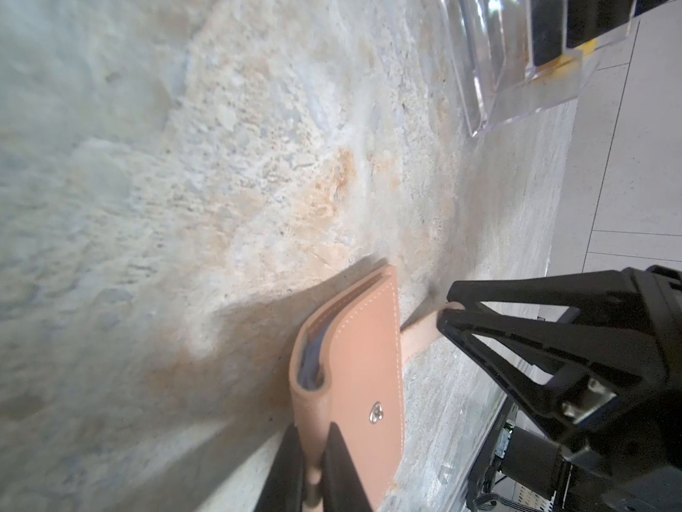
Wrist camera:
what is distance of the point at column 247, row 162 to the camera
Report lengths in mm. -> ~72 millimeters
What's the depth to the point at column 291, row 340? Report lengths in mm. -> ~92 millimeters
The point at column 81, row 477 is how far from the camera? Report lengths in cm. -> ~5.2 centimeters
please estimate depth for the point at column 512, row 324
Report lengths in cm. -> ~16.2 centimeters
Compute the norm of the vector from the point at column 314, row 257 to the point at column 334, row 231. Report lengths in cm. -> ~1.2 centimeters
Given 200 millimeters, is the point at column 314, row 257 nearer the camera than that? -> yep
